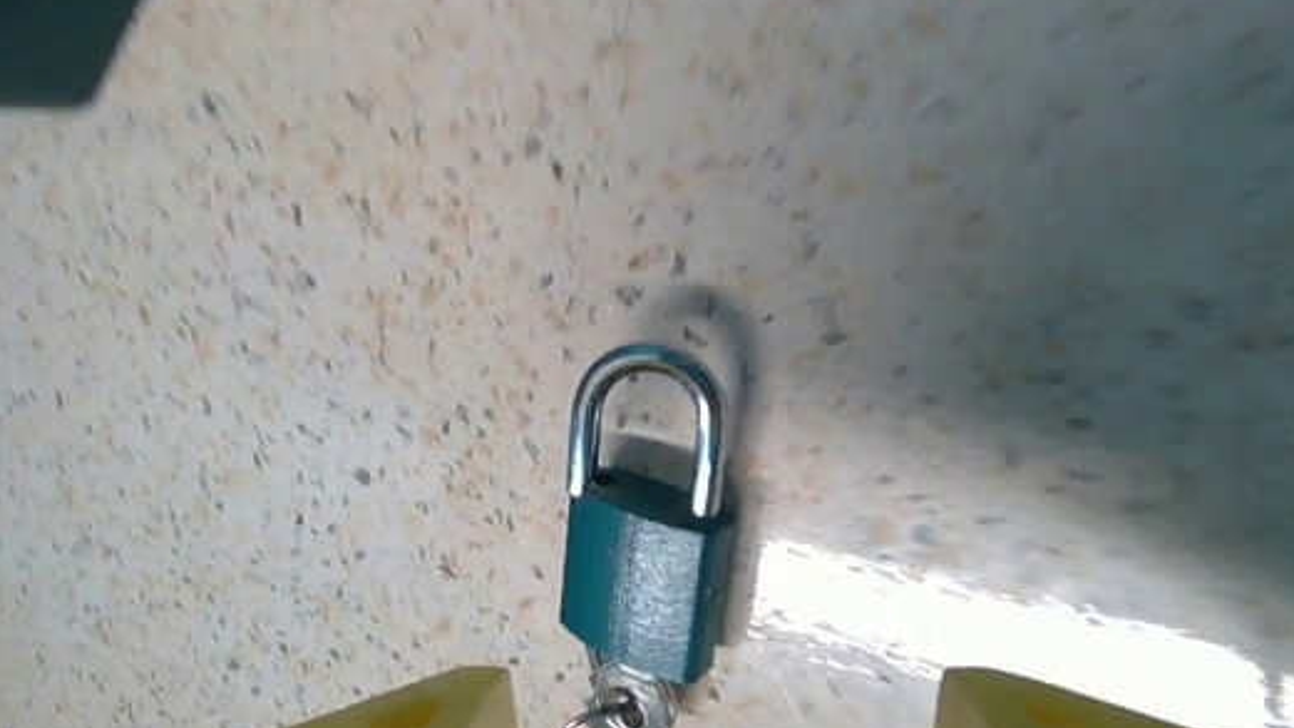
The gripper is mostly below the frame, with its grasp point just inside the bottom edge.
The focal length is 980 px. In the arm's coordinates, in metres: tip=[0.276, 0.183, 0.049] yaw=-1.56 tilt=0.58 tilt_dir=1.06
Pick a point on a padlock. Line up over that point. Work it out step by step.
Padlock: pixel (649, 557)
Going straight down, the gripper lands at: (879, 566)
Offset right in the picture: about -0.029 m
Offset up in the picture: about -0.001 m
Picture right, in the arm's axes = (cos(yaw), sin(yaw)) = (cos(-1.56), sin(-1.56)) = (0.011, -1.000)
Picture up, in the arm's axes = (-sin(yaw), cos(yaw)) = (1.000, 0.011)
Move = offset right * picture right + offset up * picture up = -0.029 * (0.011, -1.000) + (-0.001) * (1.000, 0.011) = (-0.001, 0.029) m
Goal = tip + move = (0.276, 0.183) + (-0.001, 0.029) = (0.275, 0.212) m
Length of the move = sqrt((-0.001)^2 + 0.029^2) = 0.029 m
Lined up to begin with (within 0.02 m)? 0.029 >= 0.02, so no
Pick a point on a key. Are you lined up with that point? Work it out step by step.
Key: pixel (612, 724)
Going straight down, the gripper lands at: (879, 566)
Offset right in the picture: about -0.041 m
Offset up in the picture: about -0.033 m
Picture right, in the arm's axes = (cos(yaw), sin(yaw)) = (cos(-1.56), sin(-1.56)) = (0.011, -1.000)
Picture up, in the arm's axes = (-sin(yaw), cos(yaw)) = (1.000, 0.011)
Move = offset right * picture right + offset up * picture up = -0.041 * (0.011, -1.000) + (-0.033) * (1.000, 0.011) = (-0.033, 0.041) m
Goal = tip + move = (0.276, 0.183) + (-0.033, 0.041) = (0.243, 0.224) m
Length of the move = sqrt((-0.033)^2 + 0.041^2) = 0.053 m
Lined up (within 0.02 m)? 0.053 >= 0.02, so no
